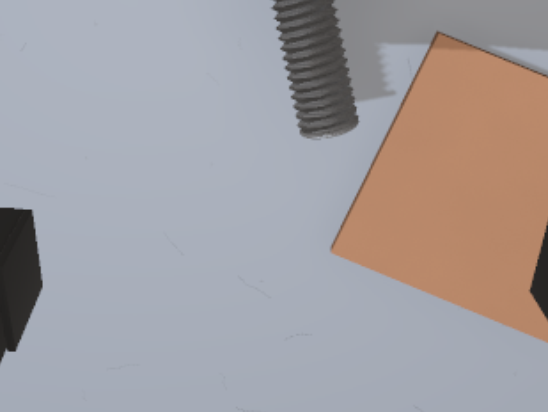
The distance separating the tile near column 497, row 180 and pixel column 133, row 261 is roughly 144 mm.
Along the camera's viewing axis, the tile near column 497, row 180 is 230 mm out.
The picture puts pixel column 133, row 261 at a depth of 268 mm.
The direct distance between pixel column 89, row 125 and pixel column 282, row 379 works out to 133 mm.
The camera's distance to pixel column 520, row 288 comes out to 247 mm.
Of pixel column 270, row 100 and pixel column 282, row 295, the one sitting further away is pixel column 282, row 295.
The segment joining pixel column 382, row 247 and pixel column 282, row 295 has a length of 47 mm.
